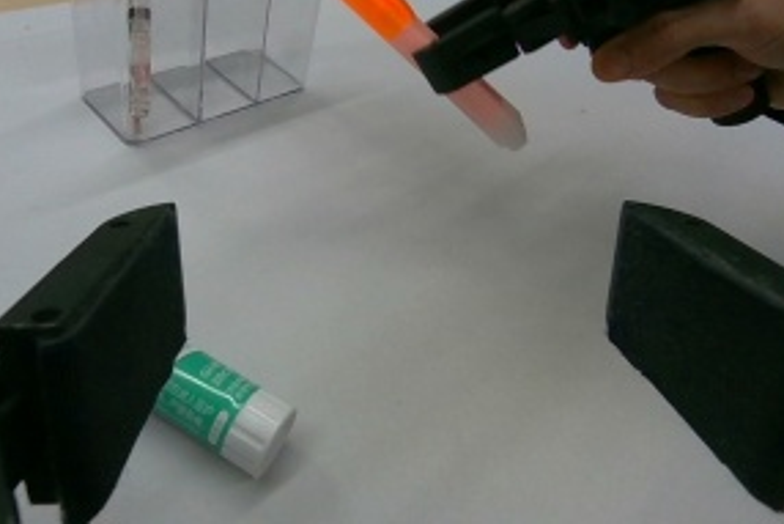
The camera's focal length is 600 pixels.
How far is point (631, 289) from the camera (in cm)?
9.1
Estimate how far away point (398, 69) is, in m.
0.439
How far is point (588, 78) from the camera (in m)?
0.492
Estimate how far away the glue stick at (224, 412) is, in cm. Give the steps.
Physical size ≈ 2.5 cm
Edge pixels: (203, 446), (245, 379)
Apparent size = √((245 - 203)² + (446 - 379)²) = 79 px
Depth = focal length × physical size / apparent size = 600 × 2.5 / 79 = 19.0 cm
